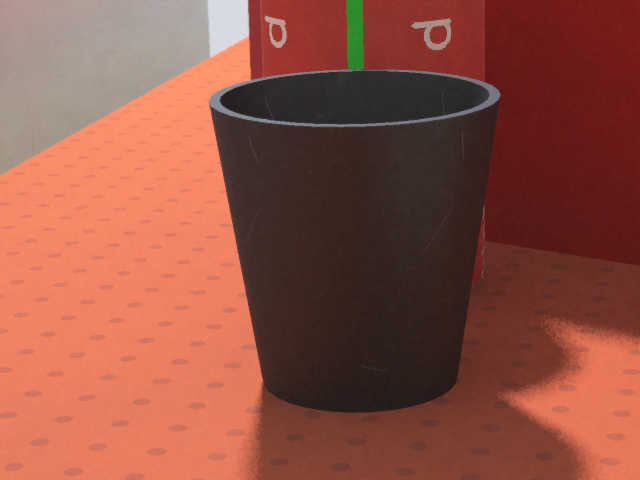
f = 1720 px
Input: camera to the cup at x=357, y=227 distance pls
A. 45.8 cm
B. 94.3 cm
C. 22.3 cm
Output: A
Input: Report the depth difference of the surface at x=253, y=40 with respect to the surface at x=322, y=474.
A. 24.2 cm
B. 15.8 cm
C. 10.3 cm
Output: A
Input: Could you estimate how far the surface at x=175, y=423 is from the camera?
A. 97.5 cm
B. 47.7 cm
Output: B
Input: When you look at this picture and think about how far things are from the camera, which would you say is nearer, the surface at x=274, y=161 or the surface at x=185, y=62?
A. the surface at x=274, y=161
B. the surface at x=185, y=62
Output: A
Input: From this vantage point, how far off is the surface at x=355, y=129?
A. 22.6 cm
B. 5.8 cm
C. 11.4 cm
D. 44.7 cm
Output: D
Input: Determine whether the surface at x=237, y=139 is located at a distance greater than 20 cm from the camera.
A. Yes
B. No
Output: A
